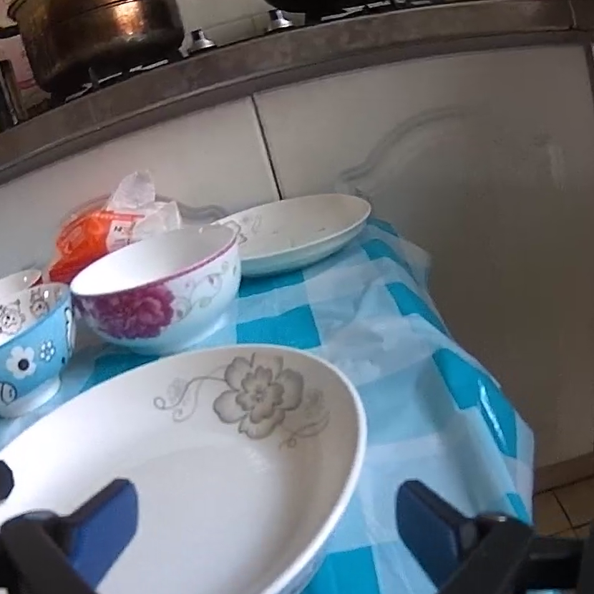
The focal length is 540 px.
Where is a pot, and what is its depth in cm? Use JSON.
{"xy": [101, 11], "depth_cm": 60.5}
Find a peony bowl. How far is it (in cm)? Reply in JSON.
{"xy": [159, 298], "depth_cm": 33.1}
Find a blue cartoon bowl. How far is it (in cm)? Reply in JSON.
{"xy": [1, 362], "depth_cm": 30.1}
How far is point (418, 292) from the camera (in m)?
0.373
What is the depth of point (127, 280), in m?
0.424
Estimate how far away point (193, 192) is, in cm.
57.7
